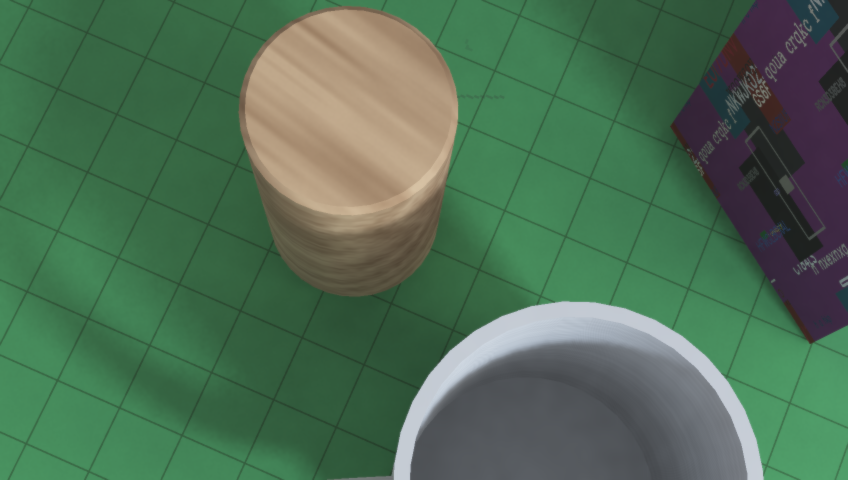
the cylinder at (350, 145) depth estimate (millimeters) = 283
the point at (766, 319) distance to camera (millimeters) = 370
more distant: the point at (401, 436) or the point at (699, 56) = point at (699, 56)
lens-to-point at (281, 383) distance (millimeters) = 362
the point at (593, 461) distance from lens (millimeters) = 356
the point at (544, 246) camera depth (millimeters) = 372
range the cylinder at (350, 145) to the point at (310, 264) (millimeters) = 62
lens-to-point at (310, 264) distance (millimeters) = 338
